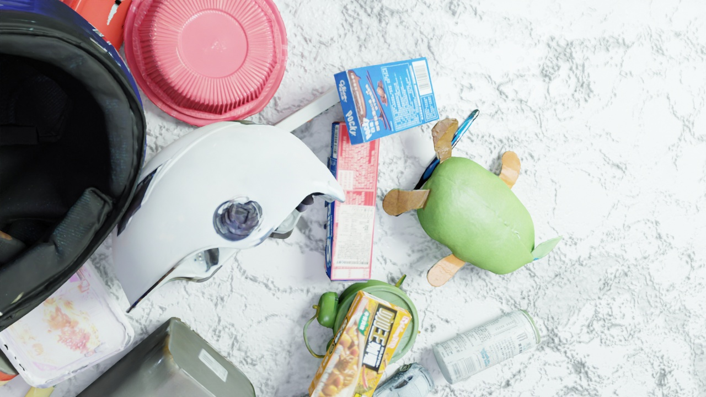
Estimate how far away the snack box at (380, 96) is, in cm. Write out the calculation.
Edges: (342, 109), (432, 88)
True span ≈ 11.5 cm
Span in pixels = √((432 - 342)² + (109 - 88)²) = 92 px
Focal length ≈ 510 px
Depth = focal length × true span / span in pixels = 510 × 11.5 / 92 = 63.8 cm
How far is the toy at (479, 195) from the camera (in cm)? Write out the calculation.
Edges: (437, 122), (513, 271)
True span ≈ 22.6 cm
Span in pixels = √((513 - 437)² + (271 - 122)²) = 167 px
Depth = focal length × true span / span in pixels = 510 × 22.6 / 167 = 69.0 cm
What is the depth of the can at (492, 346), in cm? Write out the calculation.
Edges: (438, 366), (535, 324)
True span ≈ 15.3 cm
Span in pixels = √((535 - 438)² + (366 - 324)²) = 106 px
Depth = focal length × true span / span in pixels = 510 × 15.3 / 106 = 73.6 cm
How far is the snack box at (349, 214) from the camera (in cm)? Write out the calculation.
Edges: (345, 124), (337, 280)
True span ≈ 20.6 cm
Span in pixels = √((345 - 337)² + (280 - 124)²) = 156 px
Depth = focal length × true span / span in pixels = 510 × 20.6 / 156 = 67.3 cm
